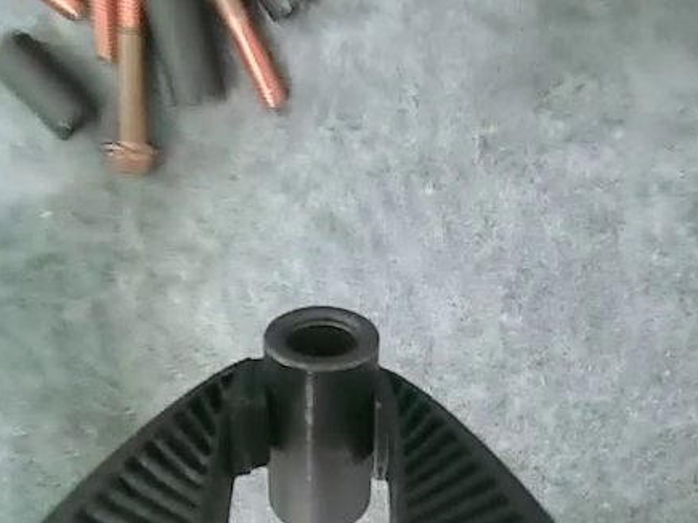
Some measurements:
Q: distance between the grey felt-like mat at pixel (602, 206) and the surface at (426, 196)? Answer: 2.3 in
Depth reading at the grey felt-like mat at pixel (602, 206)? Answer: 9.4 in
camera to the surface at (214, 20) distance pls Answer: 9.4 in
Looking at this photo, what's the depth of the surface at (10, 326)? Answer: 10.8 in
